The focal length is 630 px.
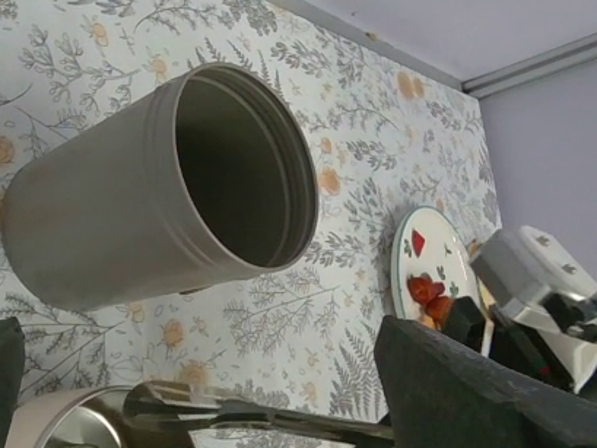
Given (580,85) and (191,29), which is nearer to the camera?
(191,29)

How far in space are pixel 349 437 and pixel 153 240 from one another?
171 mm

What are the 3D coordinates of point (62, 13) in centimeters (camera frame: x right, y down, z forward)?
(-16.5, -14.7, 42.5)

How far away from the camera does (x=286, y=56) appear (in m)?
0.641

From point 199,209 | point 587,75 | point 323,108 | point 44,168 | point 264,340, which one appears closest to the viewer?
point 44,168

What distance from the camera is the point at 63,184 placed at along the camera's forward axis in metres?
0.318

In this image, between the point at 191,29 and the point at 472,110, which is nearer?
the point at 191,29

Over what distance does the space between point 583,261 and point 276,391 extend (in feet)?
2.054

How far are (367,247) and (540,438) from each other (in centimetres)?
60.6

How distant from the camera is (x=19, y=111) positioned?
1.252 ft

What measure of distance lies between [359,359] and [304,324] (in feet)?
0.296

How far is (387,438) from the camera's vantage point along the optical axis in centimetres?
36.4

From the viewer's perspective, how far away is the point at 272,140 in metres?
0.356

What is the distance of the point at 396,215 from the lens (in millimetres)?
754

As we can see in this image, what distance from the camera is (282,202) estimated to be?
357 mm

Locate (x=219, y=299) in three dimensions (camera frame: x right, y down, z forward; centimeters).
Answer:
(-6.3, 6.0, 48.9)

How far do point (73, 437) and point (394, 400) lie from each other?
284 mm

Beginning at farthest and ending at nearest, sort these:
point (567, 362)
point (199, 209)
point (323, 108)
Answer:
point (323, 108) → point (199, 209) → point (567, 362)

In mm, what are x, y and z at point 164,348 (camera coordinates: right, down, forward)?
(-96, 88, 433)

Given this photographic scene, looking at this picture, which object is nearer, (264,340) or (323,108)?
(264,340)

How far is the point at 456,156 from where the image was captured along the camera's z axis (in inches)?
36.74

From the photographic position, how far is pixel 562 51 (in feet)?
3.224
